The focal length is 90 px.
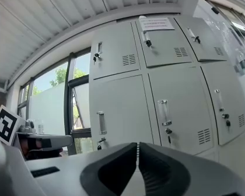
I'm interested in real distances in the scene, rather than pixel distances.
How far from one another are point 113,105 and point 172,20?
0.718 meters

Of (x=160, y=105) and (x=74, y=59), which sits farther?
(x=74, y=59)

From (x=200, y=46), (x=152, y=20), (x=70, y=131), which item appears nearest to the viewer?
(x=200, y=46)

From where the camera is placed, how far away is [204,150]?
255mm

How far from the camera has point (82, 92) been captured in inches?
57.93

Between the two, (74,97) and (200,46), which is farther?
(74,97)

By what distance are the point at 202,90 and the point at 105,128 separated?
0.502 metres

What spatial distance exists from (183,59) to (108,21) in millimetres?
1468

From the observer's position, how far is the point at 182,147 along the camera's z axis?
0.291 metres

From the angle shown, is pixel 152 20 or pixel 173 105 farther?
pixel 152 20

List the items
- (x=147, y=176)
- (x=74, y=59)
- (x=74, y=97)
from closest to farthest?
(x=147, y=176)
(x=74, y=97)
(x=74, y=59)

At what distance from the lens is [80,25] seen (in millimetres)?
1237

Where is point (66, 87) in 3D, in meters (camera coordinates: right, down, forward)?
(-0.989, -0.178, 1.452)

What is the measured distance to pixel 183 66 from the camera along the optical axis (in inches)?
14.38

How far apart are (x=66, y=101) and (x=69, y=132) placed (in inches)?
19.58

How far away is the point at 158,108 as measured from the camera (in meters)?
0.358

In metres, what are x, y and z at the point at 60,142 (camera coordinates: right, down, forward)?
(-0.146, 0.099, 0.174)

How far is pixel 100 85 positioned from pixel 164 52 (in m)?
0.379

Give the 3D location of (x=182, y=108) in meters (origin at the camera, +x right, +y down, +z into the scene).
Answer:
(0.258, 0.047, 0.327)

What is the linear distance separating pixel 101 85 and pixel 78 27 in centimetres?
154.7

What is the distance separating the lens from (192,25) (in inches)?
15.55

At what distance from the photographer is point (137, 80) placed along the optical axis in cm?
41.2

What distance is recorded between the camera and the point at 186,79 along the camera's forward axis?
0.348 m
